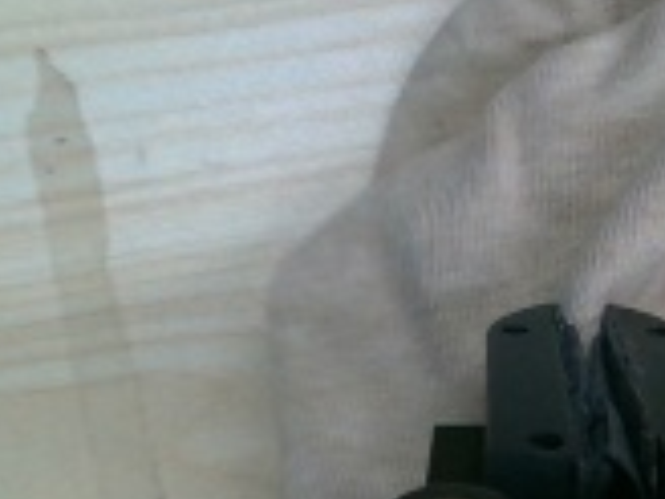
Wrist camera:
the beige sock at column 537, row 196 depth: 13.1 cm
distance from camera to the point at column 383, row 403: 12.7 cm
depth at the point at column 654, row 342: 9.8 cm
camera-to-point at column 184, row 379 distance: 14.9 cm
